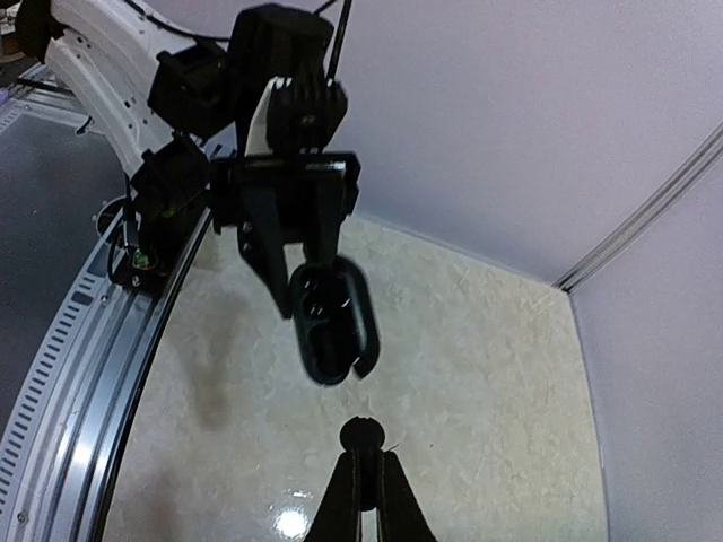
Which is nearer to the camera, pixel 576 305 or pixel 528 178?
pixel 528 178

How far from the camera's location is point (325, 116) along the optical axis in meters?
0.18

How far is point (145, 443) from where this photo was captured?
33.0 cm

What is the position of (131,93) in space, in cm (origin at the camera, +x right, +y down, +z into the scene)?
(-24.6, -18.7, 32.8)

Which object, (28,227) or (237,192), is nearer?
(237,192)

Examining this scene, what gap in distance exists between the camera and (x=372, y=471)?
0.09m

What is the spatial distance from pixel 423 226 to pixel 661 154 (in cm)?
47.8

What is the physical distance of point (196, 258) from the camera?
1.584 feet

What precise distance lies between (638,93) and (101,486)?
0.86 metres

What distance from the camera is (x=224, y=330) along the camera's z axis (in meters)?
0.44

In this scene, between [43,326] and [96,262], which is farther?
[96,262]

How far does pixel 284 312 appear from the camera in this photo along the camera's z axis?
212 millimetres

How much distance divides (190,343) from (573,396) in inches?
24.21

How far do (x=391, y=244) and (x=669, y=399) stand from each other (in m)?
0.54

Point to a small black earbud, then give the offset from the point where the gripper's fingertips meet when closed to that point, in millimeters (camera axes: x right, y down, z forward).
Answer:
(362, 435), offset (-2, -9, 3)

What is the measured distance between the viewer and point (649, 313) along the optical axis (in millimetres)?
558

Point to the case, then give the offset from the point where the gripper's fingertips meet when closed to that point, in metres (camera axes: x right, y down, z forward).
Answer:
(330,323), offset (-0.018, -0.025, 0.103)

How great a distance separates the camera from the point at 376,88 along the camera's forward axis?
0.52 m

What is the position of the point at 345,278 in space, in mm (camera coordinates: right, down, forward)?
(-9, 4, 197)
